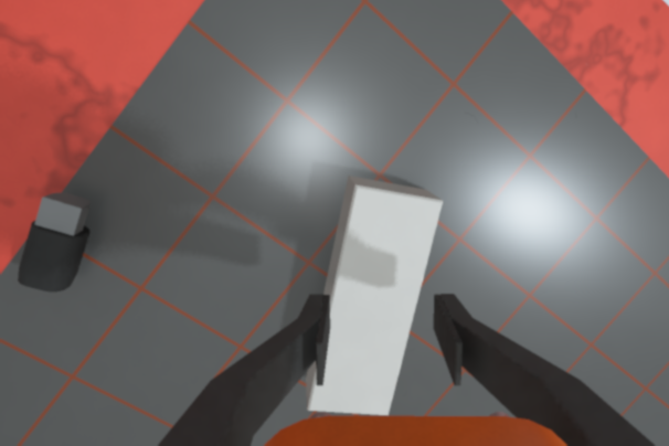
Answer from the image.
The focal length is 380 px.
Depth aside, aligning with the plug needs a move of 13.8cm left and 2.7cm up.
Distance from the claw tips to the block is estimated at 2.0cm.
The surface at (582, 63) is positioned to the gripper's right.
